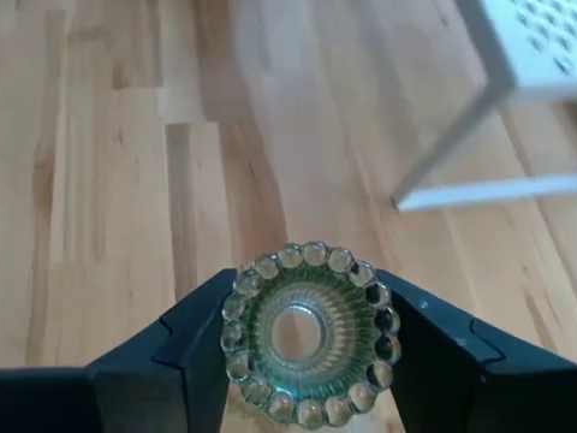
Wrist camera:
Straight-line distance, the surface at (334, 22) to the surface at (535, 226): 27 cm.
The surface at (334, 22) and the surface at (492, 191) differ in depth, and the closer of them is the surface at (492, 191).
The surface at (535, 226) sits 33 cm from the camera.
Of the surface at (445, 315) and the surface at (126, 116), the one with the larger depth is the surface at (126, 116).
By my estimate, the surface at (482, 247) is 32 cm from the camera.
By my estimate, the surface at (396, 48) is 39 cm from the camera.
The direct distance between the surface at (445, 315) and the surface at (126, 116) works out to 31 cm.
